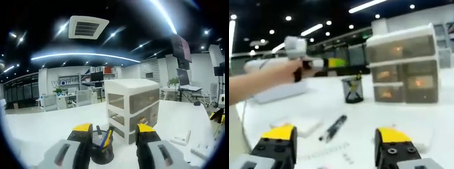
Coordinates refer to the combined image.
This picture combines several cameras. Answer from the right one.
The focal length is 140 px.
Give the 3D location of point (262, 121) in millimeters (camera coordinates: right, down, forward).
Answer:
(-283, 143, 430)

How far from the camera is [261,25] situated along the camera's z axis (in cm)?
383.3

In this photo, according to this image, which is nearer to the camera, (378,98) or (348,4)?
(378,98)

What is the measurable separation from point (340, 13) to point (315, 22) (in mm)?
1048

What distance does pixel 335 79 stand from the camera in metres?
1.52

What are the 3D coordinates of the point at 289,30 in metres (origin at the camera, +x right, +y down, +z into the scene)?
(-2.054, -2.083, 4.752)

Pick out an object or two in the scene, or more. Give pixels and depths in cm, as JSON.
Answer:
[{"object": "notepad", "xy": [333, 166], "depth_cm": 18.7}, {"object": "black pen", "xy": [333, 127], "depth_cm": 33.6}]

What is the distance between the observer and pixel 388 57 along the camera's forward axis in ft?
1.33

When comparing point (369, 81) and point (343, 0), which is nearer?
point (369, 81)

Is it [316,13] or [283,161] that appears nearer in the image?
[283,161]

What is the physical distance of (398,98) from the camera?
1.353ft

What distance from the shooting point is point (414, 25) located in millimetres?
4429

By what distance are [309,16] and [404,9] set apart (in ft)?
11.84

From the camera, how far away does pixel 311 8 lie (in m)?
3.60

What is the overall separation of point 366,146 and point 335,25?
5596 millimetres

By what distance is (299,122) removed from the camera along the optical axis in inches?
14.59

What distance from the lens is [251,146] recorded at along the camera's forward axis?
25.3 centimetres

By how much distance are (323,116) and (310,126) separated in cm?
10.7
